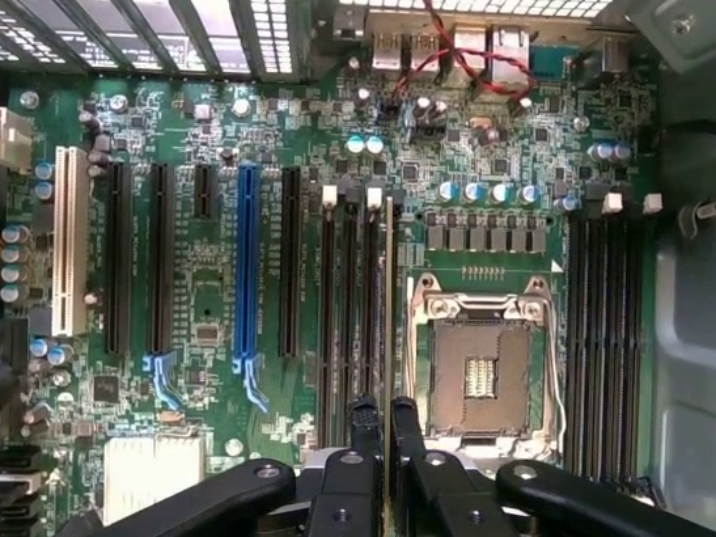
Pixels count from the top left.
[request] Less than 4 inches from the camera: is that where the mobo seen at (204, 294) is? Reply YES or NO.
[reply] NO
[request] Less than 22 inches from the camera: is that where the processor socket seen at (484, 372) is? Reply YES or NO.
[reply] YES
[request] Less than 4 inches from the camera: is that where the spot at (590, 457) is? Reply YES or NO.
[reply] NO
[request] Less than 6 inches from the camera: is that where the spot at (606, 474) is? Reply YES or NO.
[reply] NO
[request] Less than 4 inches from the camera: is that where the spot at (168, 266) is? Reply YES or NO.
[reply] NO
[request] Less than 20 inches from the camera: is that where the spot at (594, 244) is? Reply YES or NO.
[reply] YES
